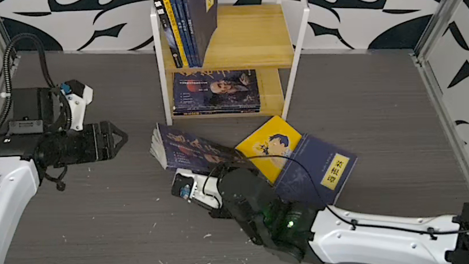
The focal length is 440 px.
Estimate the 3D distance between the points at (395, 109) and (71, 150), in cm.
83.1
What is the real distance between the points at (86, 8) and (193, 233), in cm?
64.4
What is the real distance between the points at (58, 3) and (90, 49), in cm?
17.4
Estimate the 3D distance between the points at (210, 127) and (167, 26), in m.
0.324
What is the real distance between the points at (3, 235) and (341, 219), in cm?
41.8
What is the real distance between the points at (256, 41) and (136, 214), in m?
0.463
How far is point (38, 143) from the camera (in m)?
0.602
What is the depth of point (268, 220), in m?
0.627
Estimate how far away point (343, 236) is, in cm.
55.7
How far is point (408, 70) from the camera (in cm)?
125.3
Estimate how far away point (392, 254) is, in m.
0.516
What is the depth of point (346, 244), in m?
0.556
